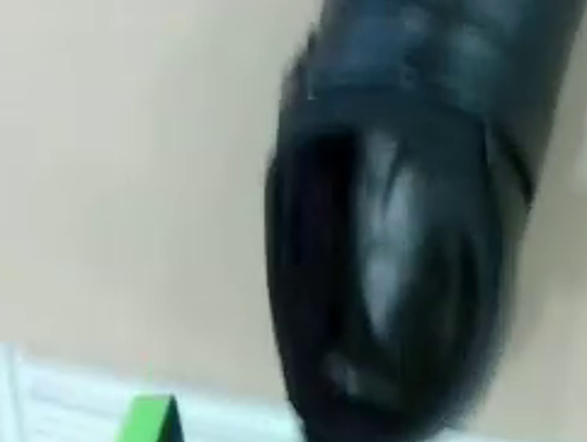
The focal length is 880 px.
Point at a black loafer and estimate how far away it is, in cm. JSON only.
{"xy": [420, 98], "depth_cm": 21.7}
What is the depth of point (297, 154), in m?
0.22
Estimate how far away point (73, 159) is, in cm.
37.6
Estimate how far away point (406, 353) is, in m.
0.22
